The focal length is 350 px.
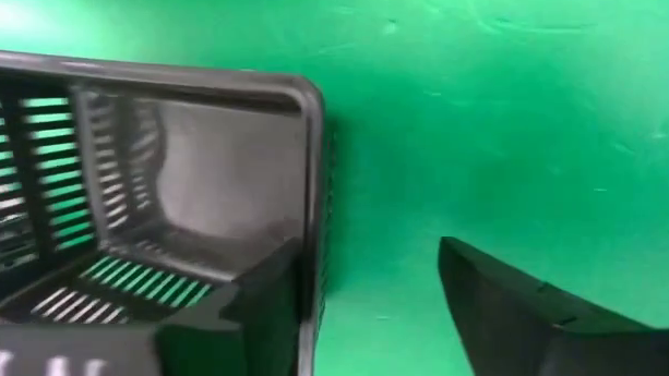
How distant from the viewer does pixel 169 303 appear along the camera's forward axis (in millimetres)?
153

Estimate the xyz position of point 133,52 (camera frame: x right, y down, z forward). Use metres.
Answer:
(-0.099, -0.067, 0.174)

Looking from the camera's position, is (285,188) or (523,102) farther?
(285,188)

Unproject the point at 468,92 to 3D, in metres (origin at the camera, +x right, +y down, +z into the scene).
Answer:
(0.043, -0.031, 0.112)

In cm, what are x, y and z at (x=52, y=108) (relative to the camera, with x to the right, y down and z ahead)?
(-12.6, -3.6, 15.8)

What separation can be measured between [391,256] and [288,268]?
0.234 ft

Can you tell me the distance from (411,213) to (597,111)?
0.215ft

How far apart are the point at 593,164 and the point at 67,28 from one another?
0.815 feet

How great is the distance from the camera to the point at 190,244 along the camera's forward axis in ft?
0.565

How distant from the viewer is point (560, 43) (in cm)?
9.7

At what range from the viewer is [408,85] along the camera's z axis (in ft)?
0.396

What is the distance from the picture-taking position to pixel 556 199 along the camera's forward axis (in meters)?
0.111

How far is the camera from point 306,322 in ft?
0.315

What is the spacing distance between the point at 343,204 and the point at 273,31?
0.074 m

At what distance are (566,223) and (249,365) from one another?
0.105 m

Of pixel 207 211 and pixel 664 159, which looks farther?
pixel 207 211

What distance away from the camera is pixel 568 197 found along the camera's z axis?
109 mm

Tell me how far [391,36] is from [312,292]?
0.281ft

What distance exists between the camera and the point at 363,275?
6.07 inches

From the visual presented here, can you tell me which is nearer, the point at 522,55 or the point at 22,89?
the point at 522,55

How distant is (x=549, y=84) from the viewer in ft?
0.333
